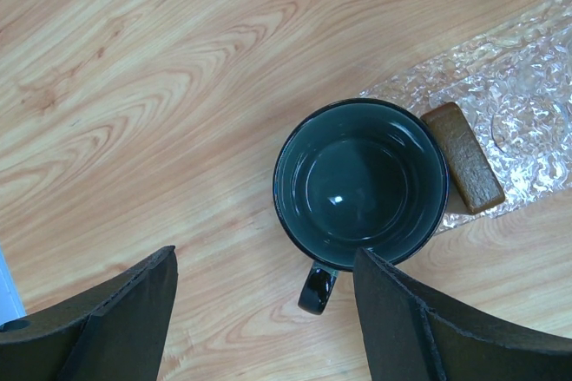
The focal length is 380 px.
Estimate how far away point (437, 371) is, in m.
0.08
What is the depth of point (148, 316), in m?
0.11
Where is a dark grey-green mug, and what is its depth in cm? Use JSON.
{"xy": [362, 167], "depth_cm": 27.3}
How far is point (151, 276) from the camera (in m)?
0.11
